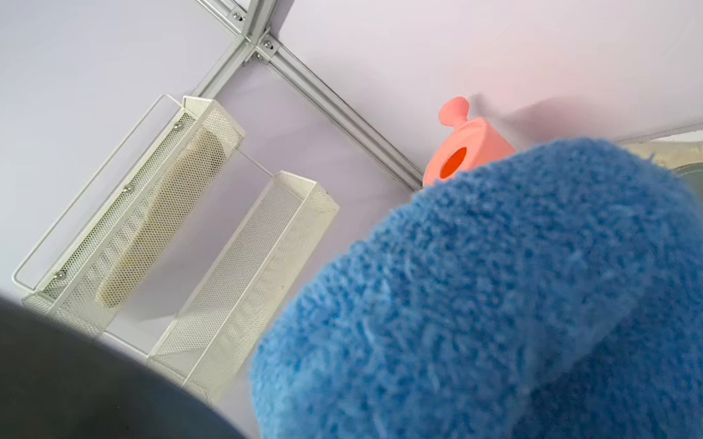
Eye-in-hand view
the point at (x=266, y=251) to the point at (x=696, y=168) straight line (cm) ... 56.9
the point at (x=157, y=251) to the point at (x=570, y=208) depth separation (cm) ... 52.1
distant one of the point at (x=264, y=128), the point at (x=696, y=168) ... point at (x=264, y=128)
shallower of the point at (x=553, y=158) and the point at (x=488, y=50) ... point at (x=553, y=158)
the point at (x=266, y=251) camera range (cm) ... 71.2
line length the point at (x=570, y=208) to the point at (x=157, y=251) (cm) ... 59.7
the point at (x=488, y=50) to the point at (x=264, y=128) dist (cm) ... 41.4
